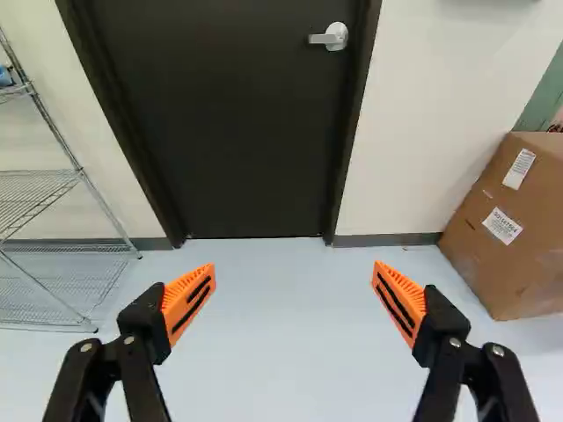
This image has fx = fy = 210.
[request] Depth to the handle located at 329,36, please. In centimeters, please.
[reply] It's roughly 67.9 centimeters from the lens.
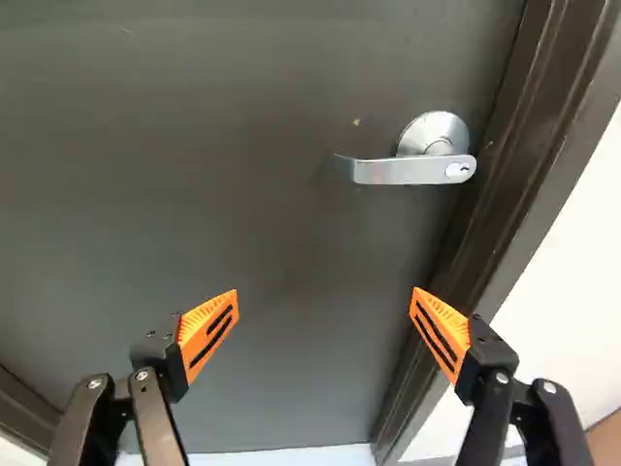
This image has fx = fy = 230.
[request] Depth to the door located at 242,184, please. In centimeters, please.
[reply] It's roughly 29.0 centimeters from the lens.
